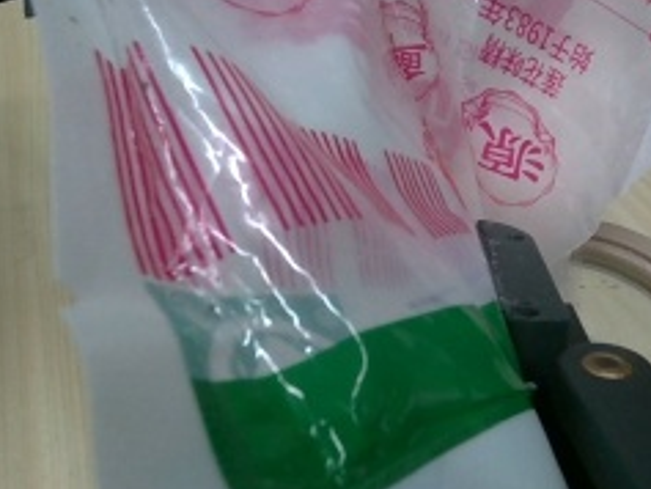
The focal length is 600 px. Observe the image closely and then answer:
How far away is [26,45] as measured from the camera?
40.7 cm

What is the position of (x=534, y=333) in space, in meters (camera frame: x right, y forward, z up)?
(0.028, 0.078, -0.012)

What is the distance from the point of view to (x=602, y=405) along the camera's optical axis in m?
0.061

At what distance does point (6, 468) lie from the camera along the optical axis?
24.2 centimetres

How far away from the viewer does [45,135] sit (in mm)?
351

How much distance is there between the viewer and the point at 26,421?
0.251 metres

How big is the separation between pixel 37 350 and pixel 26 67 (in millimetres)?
204

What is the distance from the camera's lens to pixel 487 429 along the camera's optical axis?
66mm

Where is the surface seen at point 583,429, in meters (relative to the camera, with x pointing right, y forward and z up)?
(0.028, 0.061, -0.020)

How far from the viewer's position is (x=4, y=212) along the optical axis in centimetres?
32.1

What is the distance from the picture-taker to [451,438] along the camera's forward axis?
0.215 feet

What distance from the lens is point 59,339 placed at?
27.1 centimetres

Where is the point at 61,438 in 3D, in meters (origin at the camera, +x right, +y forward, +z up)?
(-0.097, 0.244, -0.073)
